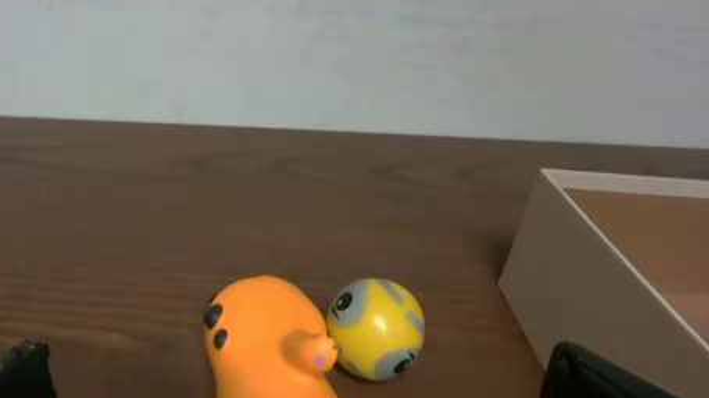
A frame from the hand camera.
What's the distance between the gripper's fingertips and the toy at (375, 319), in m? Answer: 0.203
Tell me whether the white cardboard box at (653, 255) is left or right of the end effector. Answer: right
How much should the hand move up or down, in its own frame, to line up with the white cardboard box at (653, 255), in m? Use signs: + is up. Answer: -0.141
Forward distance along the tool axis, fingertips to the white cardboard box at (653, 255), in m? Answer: 0.257
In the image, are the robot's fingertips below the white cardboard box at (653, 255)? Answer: yes
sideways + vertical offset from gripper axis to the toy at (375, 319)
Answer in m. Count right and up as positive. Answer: 0.049, -0.119
